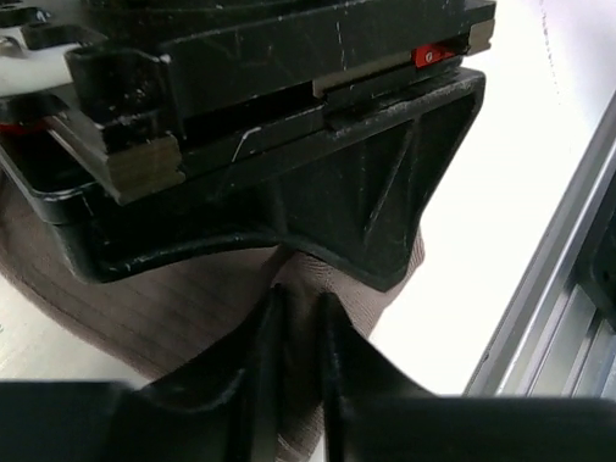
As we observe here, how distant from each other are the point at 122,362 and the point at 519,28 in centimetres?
27.4

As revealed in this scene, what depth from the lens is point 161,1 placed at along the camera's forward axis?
0.073 m

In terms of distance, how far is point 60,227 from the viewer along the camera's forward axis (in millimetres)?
67

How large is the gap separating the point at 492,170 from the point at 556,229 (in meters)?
0.057

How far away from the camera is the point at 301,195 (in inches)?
3.95

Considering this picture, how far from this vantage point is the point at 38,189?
6.5cm

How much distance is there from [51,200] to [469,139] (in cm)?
21.6

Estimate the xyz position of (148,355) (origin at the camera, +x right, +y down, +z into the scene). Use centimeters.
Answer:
(-4.7, 3.7, 14.1)

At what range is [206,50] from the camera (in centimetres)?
6.2

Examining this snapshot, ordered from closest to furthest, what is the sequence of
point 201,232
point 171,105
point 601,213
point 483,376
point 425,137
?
point 171,105, point 201,232, point 425,137, point 483,376, point 601,213

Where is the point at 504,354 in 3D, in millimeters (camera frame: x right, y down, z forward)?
(96, 60, 227)

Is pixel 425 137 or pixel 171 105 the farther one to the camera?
pixel 425 137

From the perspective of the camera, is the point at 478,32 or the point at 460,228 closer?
the point at 478,32

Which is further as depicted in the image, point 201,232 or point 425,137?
point 425,137

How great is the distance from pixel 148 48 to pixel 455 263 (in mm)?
190

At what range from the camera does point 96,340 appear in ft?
0.438

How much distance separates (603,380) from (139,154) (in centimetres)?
28.5

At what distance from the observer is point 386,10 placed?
81 millimetres

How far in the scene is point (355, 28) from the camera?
0.078 m

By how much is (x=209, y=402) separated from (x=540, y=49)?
30.0 cm

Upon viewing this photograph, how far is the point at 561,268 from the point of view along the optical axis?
257 mm

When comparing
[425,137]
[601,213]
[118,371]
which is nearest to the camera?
[425,137]

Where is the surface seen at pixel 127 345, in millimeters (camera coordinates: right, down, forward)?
(-52, 33, 137)
